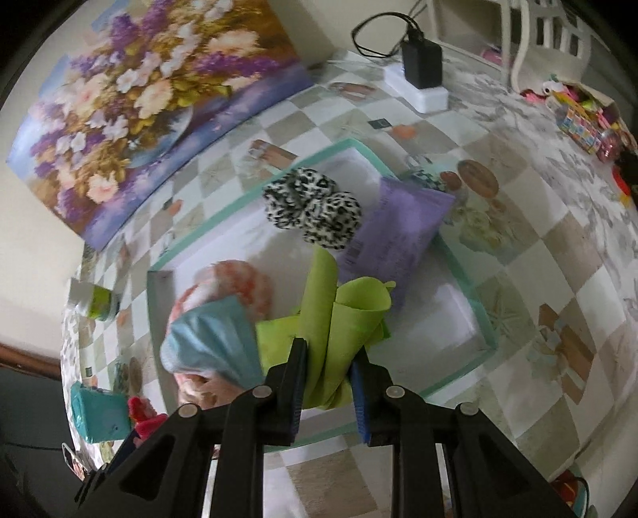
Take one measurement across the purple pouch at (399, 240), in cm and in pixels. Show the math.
Real span ≈ 4.8 cm
Edge pixels: (363, 222), (423, 252)
Span in pixels = sqrt((423 - 363)^2 + (252 - 222)^2) = 67 px
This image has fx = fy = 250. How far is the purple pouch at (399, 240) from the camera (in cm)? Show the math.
Distance from the camera = focal length * real span / span in pixels = 250 * 4.8 / 67 = 17.9 cm
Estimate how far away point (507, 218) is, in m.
0.181
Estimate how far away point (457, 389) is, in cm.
15.6
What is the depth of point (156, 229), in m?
0.327
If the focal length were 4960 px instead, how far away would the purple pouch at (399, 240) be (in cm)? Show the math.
Distance from the camera = focal length * real span / span in pixels = 4960 * 4.8 / 67 = 355.3 cm
